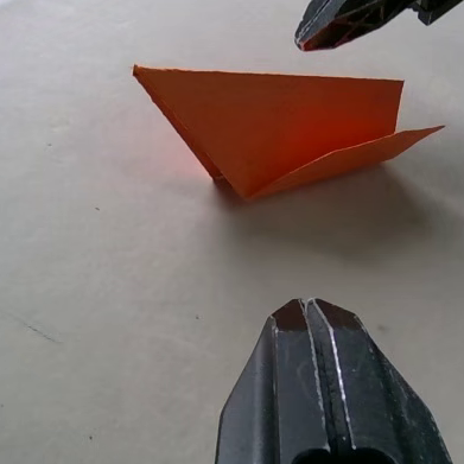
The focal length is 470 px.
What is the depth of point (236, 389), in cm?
7.2
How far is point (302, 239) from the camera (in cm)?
18.9
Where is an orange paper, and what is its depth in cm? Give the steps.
Location: (268, 133)
Opposite edges: (283, 188), (289, 75)
Apparent size = √((289 - 283)² + (188 - 75)²) = 113 px
Physical size ≈ 4.6 cm
Depth = focal length × physical size / apparent size = 470 × 4.6 / 113 = 19.1 cm
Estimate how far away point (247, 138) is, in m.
0.177
